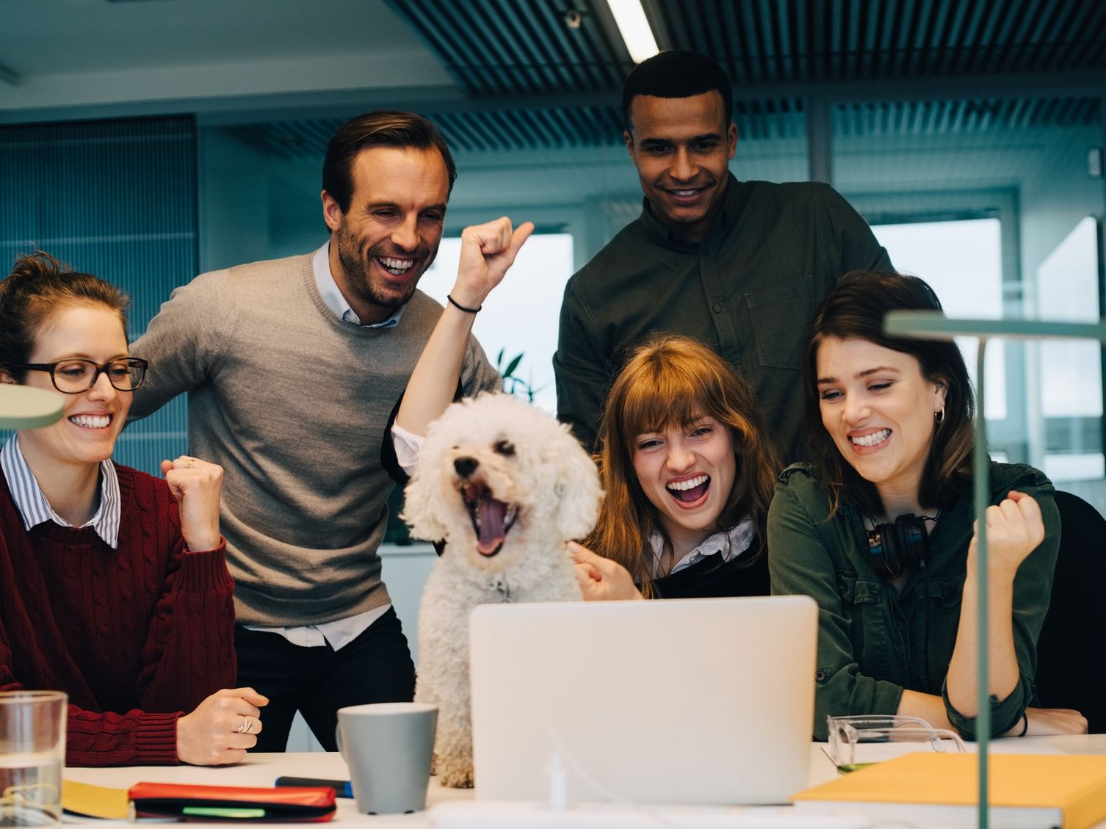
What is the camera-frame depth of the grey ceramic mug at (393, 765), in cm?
133.7
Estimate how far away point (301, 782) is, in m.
1.478
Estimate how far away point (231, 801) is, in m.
1.322
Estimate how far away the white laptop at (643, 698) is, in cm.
118.7
